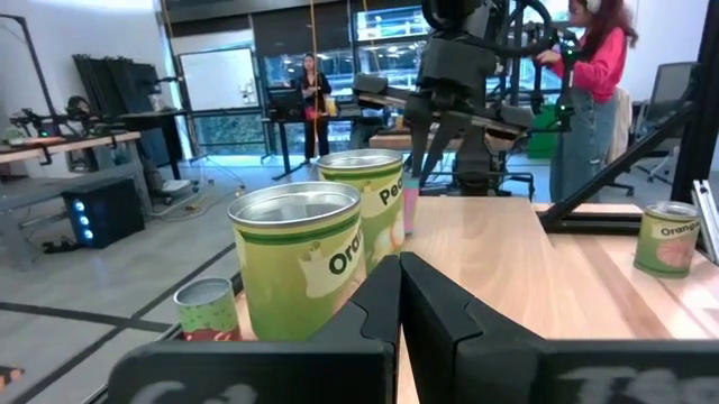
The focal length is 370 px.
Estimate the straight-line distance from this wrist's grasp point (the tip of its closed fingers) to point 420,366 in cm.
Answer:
3.3

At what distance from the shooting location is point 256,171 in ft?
16.310

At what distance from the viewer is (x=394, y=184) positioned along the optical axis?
27.2cm

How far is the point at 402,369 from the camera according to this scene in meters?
0.202

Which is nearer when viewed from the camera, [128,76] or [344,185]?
[344,185]

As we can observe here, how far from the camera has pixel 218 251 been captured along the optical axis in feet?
8.984

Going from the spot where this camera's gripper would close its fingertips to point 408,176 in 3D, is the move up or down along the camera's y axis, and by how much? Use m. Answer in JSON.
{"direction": "up", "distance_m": 0.050}

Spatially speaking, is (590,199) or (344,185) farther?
(590,199)

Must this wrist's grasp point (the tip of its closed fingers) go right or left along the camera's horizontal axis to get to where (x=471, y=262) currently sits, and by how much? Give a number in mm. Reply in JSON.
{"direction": "right", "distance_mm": 84}

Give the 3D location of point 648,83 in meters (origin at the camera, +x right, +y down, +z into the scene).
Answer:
(2.938, -1.258, 3.704)

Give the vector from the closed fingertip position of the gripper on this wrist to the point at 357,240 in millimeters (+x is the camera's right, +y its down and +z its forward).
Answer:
(-13, -2, 73)

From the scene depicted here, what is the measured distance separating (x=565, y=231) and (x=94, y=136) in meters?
3.661

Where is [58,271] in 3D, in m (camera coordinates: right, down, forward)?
(-2.182, 0.468, 2.581)

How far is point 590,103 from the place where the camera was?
1.908 metres

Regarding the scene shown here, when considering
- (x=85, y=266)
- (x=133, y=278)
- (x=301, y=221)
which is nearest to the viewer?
(x=301, y=221)

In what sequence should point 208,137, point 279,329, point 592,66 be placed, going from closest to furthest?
1. point 279,329
2. point 592,66
3. point 208,137

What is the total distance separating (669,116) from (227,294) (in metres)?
0.756

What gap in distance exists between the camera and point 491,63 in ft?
1.048

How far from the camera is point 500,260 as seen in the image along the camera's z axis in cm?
31.3

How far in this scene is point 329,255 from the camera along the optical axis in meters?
0.168

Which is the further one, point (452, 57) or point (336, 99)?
point (336, 99)

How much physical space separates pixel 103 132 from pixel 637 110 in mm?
5179

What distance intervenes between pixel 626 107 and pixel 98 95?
472.6 centimetres

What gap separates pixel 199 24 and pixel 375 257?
5.862 meters

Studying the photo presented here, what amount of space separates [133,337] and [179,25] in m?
4.785

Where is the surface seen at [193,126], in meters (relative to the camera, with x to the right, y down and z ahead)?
(-2.442, -1.147, 5.221)

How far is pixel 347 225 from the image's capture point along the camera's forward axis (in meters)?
0.174
